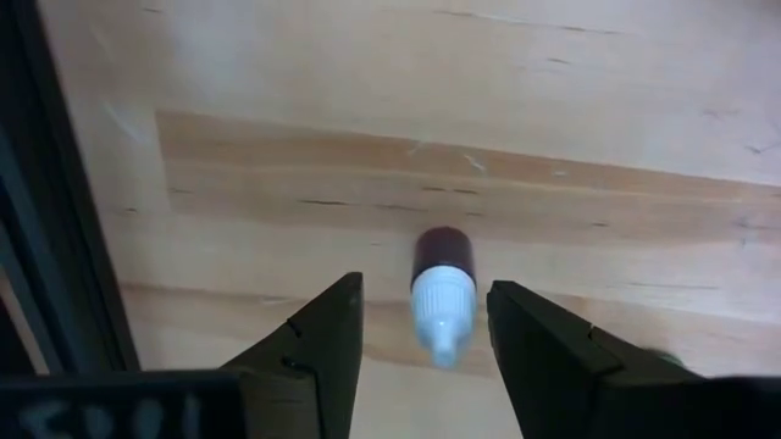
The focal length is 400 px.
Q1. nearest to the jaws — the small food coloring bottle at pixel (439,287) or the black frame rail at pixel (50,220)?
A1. the small food coloring bottle

